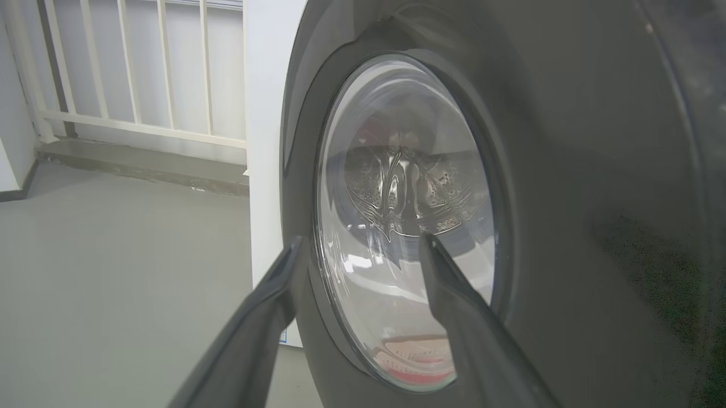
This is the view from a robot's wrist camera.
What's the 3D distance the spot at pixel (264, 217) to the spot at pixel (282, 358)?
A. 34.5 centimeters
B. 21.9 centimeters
A
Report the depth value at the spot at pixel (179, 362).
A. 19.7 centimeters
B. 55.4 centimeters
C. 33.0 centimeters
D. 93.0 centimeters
B
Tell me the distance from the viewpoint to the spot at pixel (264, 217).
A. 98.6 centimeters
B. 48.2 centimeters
B
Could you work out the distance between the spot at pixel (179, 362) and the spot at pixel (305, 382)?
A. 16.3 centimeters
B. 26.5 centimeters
B
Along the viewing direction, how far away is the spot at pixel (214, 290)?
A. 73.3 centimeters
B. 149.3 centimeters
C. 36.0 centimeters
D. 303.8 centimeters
A
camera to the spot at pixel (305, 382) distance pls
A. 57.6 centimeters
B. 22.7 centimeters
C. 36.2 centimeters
A
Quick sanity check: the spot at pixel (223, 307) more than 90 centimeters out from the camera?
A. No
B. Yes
A
